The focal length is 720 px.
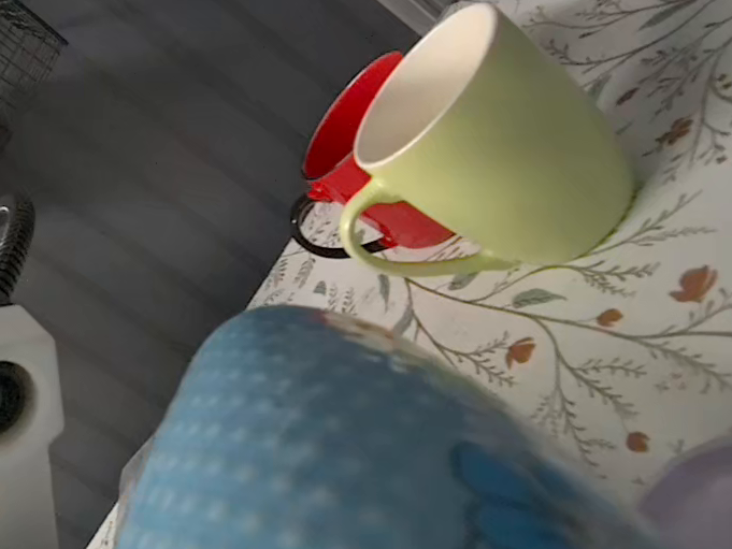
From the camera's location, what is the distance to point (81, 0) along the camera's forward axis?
64.4 centimetres

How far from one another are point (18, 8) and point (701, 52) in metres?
0.436

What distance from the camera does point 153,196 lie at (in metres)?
0.705

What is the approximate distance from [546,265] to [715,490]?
0.148m

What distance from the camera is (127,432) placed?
735mm

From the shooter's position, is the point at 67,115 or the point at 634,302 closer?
the point at 634,302

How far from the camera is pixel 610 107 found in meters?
0.453

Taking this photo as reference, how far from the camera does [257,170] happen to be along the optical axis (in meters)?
0.747

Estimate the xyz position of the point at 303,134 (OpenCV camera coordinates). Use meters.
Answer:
(-0.068, -0.131, 0.761)

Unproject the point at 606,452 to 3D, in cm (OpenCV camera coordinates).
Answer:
(8.3, 6.5, 32.8)

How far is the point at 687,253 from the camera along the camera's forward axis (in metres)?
0.361

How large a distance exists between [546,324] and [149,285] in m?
0.437

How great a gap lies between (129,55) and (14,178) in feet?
0.516

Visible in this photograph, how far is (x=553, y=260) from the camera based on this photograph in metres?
0.405

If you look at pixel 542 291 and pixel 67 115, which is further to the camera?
pixel 67 115

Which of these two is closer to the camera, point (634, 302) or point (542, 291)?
point (634, 302)

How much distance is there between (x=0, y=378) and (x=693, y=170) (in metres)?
0.321

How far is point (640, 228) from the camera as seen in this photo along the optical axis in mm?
386

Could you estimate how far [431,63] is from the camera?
0.406m

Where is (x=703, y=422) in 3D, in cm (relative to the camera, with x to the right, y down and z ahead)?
(10.6, 4.9, 31.0)

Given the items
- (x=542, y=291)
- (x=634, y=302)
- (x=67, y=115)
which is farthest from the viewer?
(x=67, y=115)

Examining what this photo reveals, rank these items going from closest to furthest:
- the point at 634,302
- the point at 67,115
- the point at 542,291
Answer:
the point at 634,302, the point at 542,291, the point at 67,115

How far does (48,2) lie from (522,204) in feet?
1.583
